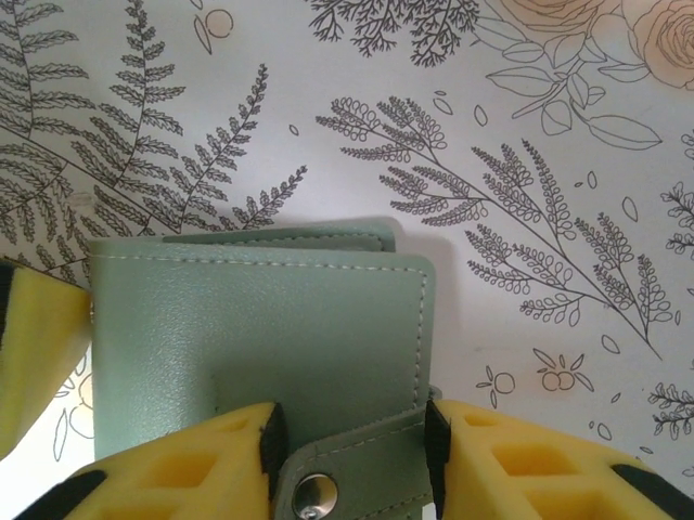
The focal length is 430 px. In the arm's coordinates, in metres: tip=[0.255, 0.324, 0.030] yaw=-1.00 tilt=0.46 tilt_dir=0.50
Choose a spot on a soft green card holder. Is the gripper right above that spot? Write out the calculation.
Soft green card holder: at (309, 320)
Spot straight below the gripper: (355, 420)
Error right in the image: about -0.011 m
Error up in the image: about 0.022 m
Image right, in the arm's axes = (cos(yaw), sin(yaw)) = (cos(-1.00), sin(-1.00)) = (0.540, -0.841)
Image up, in the arm's axes = (-sin(yaw), cos(yaw)) = (0.841, 0.540)
Move = error right * image right + error up * image up = -0.011 * (0.540, -0.841) + 0.022 * (0.841, 0.540) = (0.013, 0.021) m
Goal = tip + move = (0.255, 0.324) + (0.013, 0.021) = (0.268, 0.345) m
Length of the move = sqrt(0.013^2 + 0.021^2) = 0.025 m
Lined up (within 0.02 m)? 0.025 >= 0.02, so no
